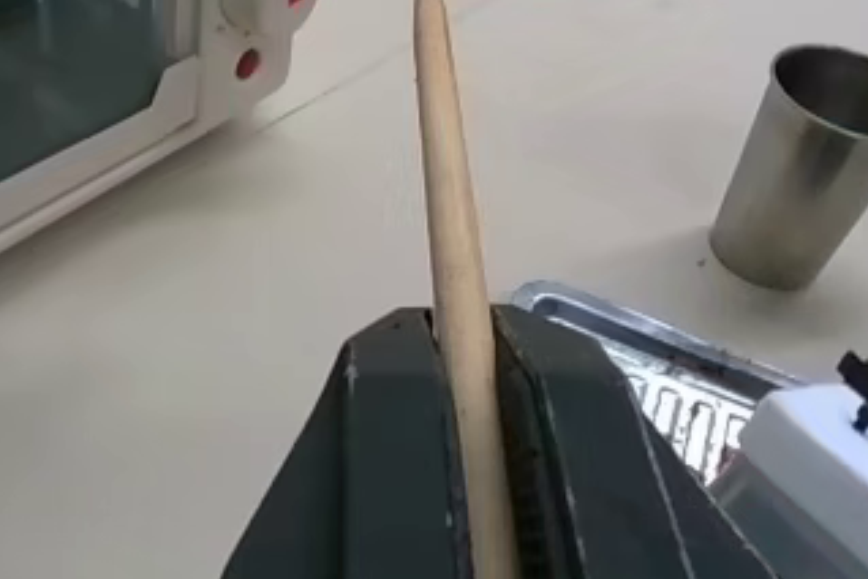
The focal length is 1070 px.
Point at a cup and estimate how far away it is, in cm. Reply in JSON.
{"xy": [812, 180], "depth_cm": 39.7}
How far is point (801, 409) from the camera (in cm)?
24.3
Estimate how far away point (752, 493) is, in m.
0.250
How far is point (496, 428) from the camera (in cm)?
8.1
